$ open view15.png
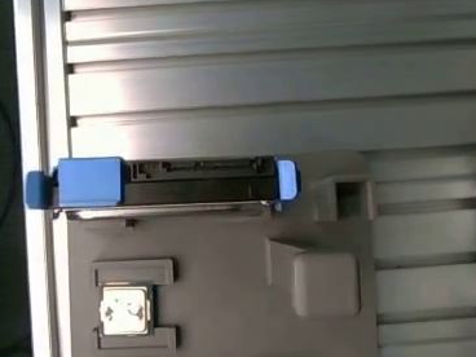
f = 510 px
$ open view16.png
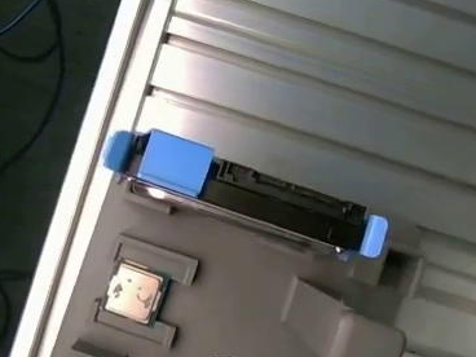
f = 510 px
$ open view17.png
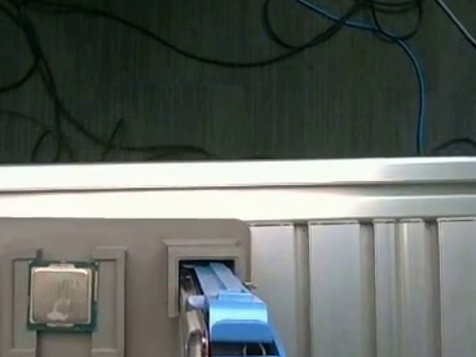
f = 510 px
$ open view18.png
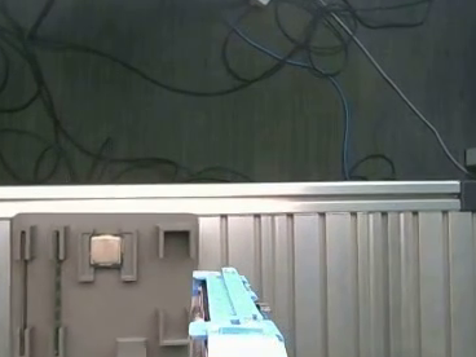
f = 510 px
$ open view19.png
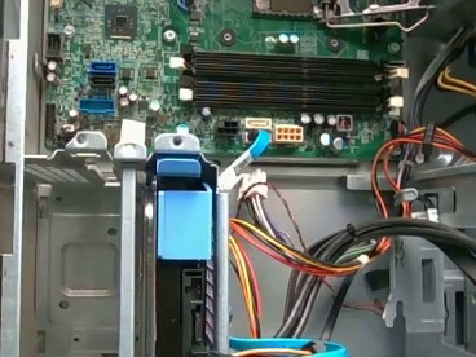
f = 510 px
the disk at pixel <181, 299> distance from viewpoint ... 20 cm
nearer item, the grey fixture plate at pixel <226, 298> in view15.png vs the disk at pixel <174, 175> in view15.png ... the disk
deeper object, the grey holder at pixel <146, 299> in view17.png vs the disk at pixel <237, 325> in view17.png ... the grey holder
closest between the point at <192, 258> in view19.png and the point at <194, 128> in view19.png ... the point at <192, 258> in view19.png
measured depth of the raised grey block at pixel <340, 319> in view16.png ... 22 cm
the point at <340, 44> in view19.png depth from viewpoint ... 36 cm
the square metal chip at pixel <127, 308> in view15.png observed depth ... 34 cm
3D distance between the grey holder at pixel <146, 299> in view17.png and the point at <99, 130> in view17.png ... 88 cm
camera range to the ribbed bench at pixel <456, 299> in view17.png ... 31 cm
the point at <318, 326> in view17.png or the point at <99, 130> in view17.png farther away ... the point at <99, 130> in view17.png
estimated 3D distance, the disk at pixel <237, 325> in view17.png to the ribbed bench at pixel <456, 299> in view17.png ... 22 cm
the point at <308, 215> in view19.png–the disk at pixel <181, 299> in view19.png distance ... 18 cm
